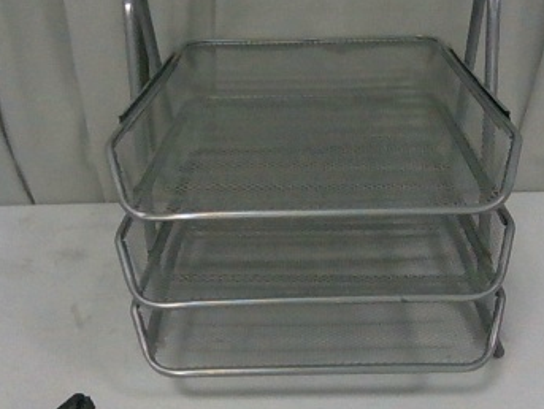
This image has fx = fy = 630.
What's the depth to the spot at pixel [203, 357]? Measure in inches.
Roughly 19.9 in from the viewpoint.
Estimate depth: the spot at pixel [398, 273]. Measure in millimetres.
Around 596 mm.
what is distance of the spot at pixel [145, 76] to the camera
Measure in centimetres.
It's roughly 63.9 cm from the lens.
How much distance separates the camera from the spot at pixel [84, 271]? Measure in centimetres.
Depth: 62.5 cm.
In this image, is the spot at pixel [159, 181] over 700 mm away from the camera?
No
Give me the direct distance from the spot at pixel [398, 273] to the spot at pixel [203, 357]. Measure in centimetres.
About 20.6 cm apart.
